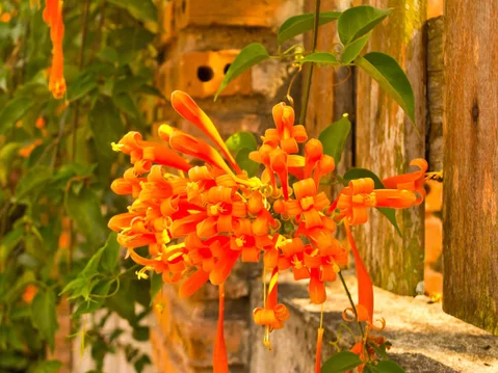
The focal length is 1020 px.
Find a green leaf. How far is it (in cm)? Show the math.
Location: (105, 134)
Endpoints: (105, 98), (105, 181)
Size in the image = 181 - 98 = 83 px
Physical size ≈ 7.7 cm
Depth = focal length × physical size / size in the image = 1020 × 7.7 / 83 = 94.6 cm
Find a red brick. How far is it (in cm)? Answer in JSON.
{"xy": [231, 3], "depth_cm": 89.4}
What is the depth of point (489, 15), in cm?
63.1
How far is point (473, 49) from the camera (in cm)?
64.4
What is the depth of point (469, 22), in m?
0.65
